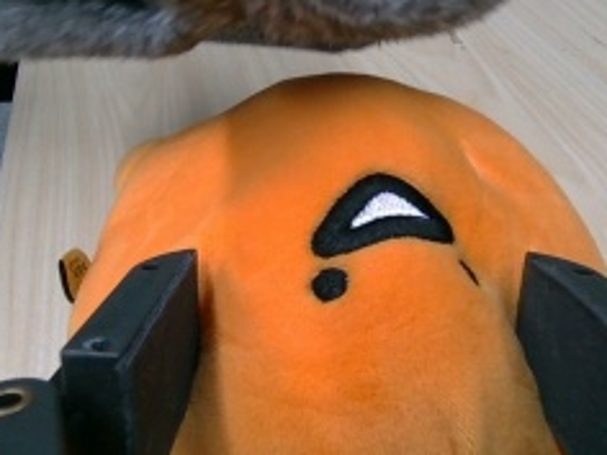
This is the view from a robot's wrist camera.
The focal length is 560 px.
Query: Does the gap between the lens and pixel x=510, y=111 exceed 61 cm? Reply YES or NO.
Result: NO
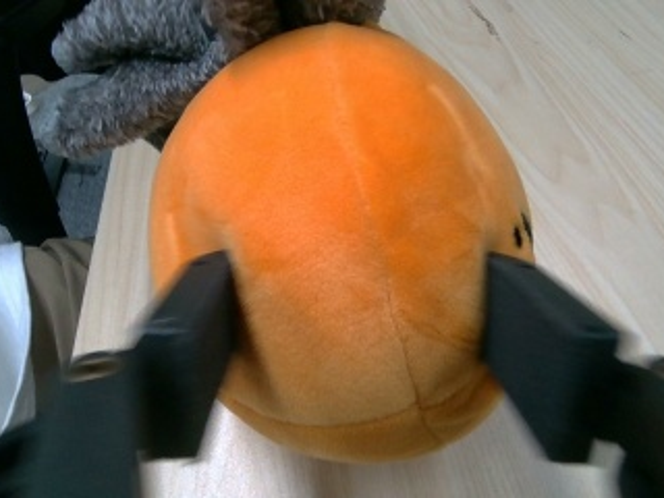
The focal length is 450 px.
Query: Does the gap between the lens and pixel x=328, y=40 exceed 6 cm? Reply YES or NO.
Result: YES
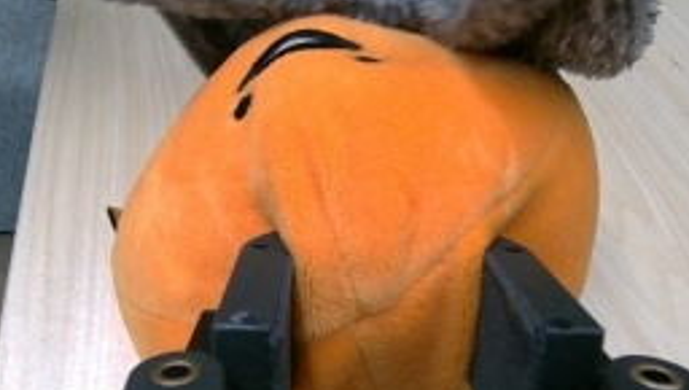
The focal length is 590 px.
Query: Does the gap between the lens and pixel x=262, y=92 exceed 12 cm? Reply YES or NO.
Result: NO
